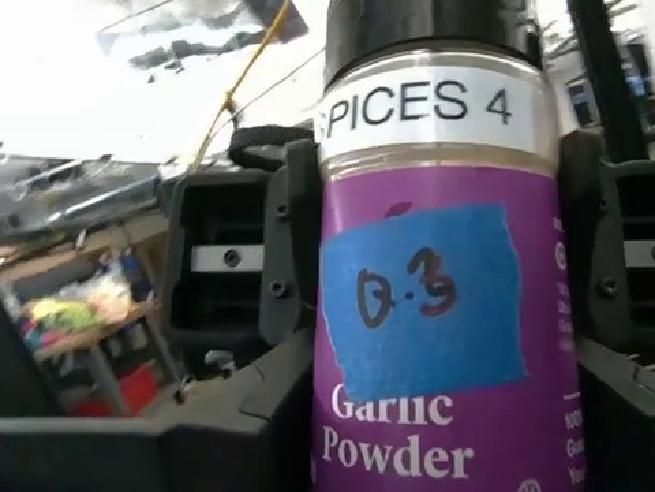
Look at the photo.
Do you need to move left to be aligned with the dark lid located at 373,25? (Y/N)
Y
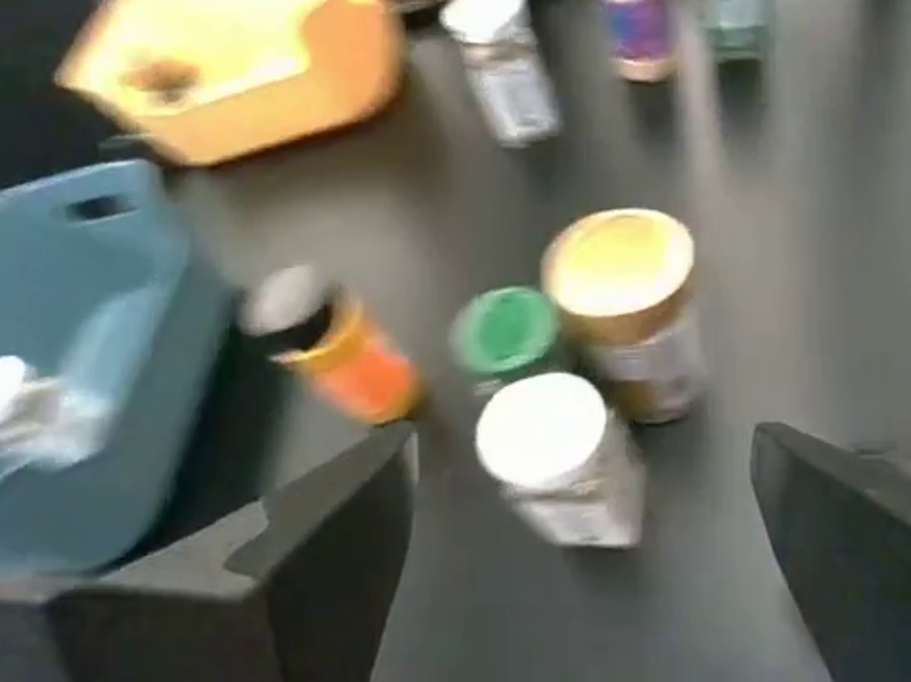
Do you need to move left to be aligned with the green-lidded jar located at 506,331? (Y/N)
Y
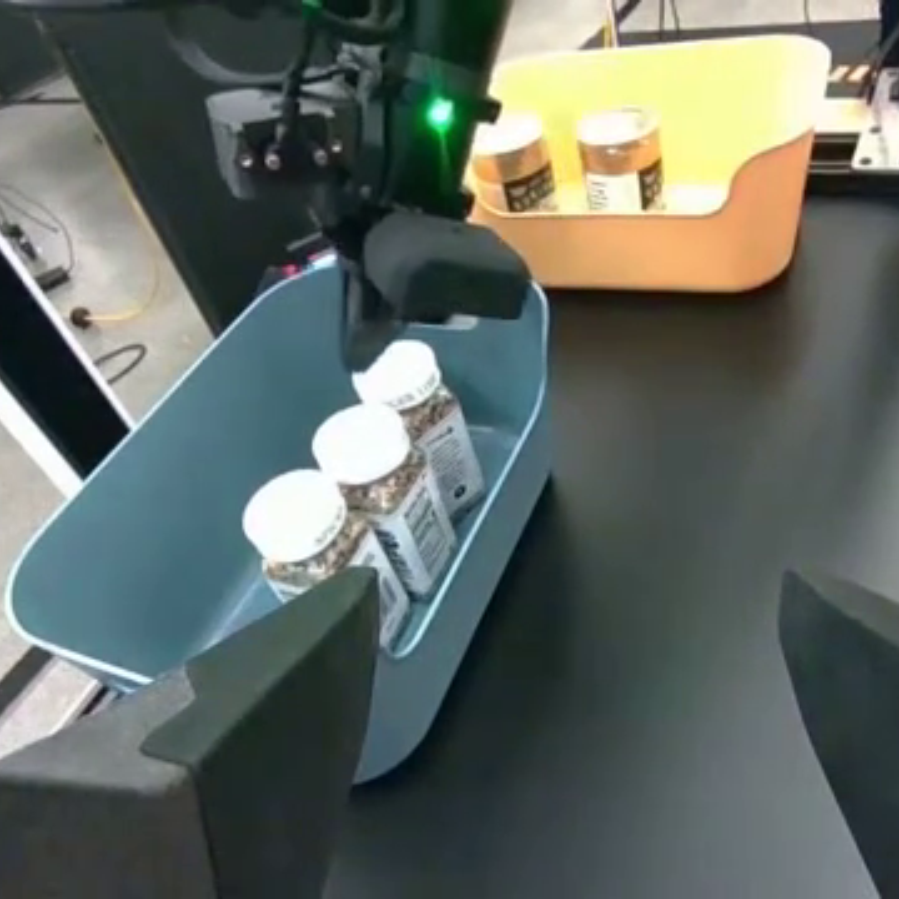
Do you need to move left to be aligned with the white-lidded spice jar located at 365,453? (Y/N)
Y
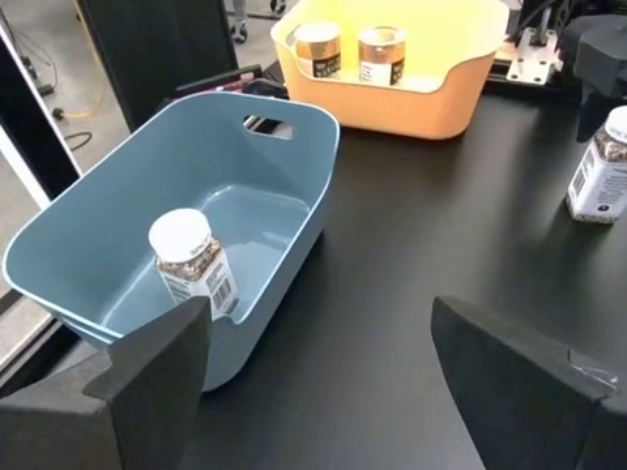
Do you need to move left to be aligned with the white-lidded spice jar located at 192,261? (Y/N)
Y
